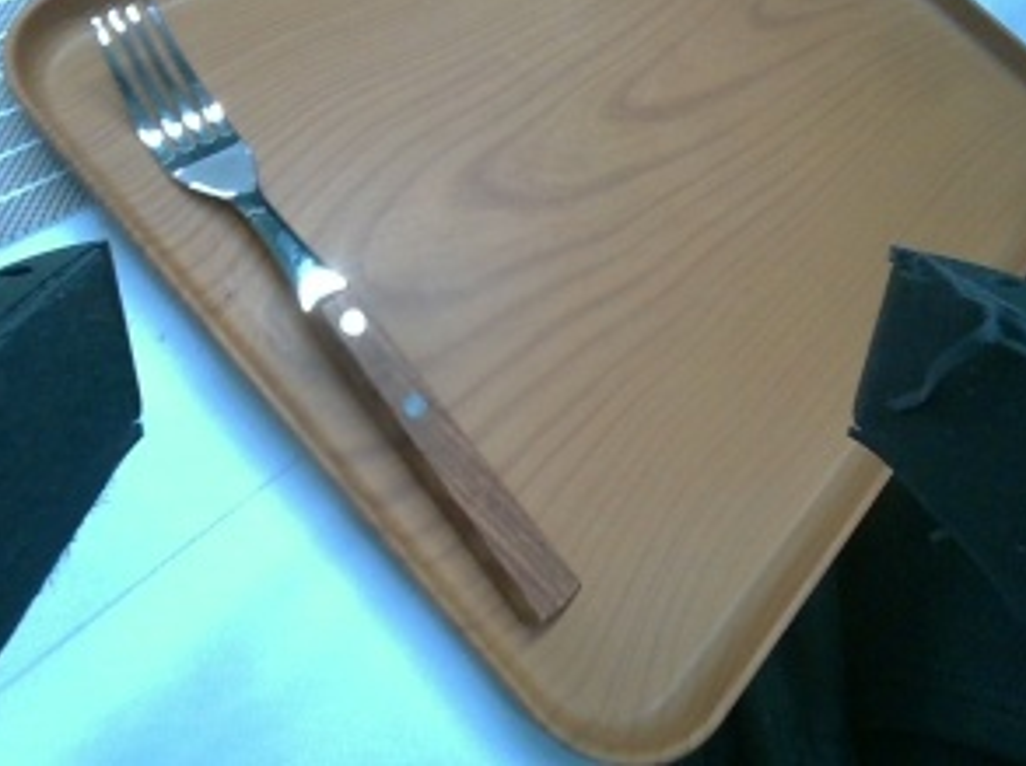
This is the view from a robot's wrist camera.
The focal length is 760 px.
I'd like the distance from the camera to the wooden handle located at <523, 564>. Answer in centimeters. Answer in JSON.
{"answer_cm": 19.3}

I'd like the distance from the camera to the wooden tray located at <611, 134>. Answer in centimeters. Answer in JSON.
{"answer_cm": 26.6}

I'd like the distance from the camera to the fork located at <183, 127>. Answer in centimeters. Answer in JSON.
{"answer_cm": 21.8}

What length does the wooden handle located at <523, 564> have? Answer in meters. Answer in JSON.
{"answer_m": 0.102}

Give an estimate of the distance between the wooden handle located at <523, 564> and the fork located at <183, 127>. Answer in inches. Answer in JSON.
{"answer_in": 6.1}

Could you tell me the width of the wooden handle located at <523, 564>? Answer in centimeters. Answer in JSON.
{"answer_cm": 1.6}

